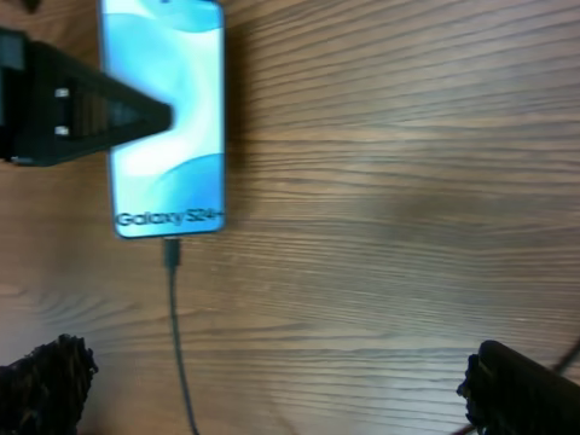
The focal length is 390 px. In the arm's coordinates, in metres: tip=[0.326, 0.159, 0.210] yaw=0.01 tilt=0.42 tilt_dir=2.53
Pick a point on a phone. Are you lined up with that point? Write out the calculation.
Phone: pixel (161, 34)
Where the gripper would land: (386, 211)
Gap right in the picture ≈ -0.134 m
Gap up in the picture ≈ 0.117 m
Picture right, in the arm's axes = (cos(yaw), sin(yaw)) = (cos(0.01), sin(0.01)) = (1.000, 0.010)
Picture up, in the arm's axes = (-sin(yaw), cos(yaw)) = (-0.010, 1.000)
Move = gap right * picture right + gap up * picture up = -0.134 * (1.000, 0.010) + 0.117 * (-0.010, 1.000) = (-0.135, 0.116) m
Target = tip + move = (0.326, 0.159) + (-0.135, 0.116) = (0.191, 0.275) m
Distance to move = sqrt((-0.135)^2 + 0.116^2) = 0.178 m
Lined up (within 0.02 m)? 0.178 >= 0.02, so no
